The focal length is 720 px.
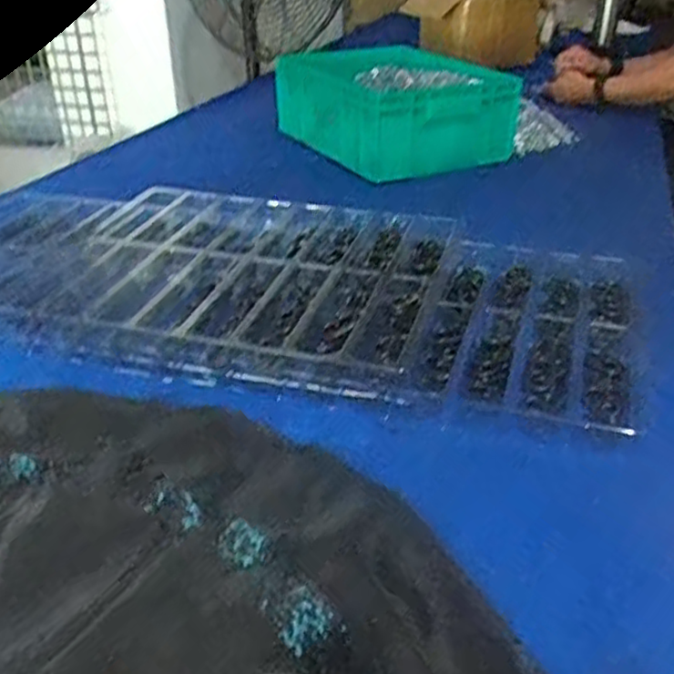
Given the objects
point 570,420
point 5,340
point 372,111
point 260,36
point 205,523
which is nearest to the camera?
point 205,523

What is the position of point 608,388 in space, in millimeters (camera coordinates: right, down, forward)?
(250, 47, 659)

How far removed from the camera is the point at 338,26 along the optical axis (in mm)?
2663

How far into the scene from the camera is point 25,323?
716 millimetres

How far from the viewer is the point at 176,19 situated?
6.276 ft

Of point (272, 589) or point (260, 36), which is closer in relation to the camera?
point (272, 589)

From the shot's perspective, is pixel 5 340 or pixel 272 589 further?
pixel 5 340

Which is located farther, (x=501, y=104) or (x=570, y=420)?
(x=501, y=104)

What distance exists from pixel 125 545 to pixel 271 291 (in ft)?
0.987

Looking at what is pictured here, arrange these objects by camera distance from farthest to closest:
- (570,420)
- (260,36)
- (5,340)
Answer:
(260,36)
(5,340)
(570,420)

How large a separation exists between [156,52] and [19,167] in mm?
576

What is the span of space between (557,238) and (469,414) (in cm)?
66.1

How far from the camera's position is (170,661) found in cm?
42.9

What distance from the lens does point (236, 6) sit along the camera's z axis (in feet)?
5.657

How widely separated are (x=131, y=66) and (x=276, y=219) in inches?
52.91

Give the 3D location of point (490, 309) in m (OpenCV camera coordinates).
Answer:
(0.161, -0.029, 0.751)

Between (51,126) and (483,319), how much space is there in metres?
1.842

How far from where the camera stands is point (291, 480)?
55.9 centimetres

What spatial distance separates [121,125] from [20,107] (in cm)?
32.5

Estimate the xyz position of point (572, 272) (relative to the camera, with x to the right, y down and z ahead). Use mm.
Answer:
(265, -72, 808)

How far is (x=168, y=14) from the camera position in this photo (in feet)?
6.276

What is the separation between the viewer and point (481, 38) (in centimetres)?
177.4

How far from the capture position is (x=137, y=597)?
1.522ft
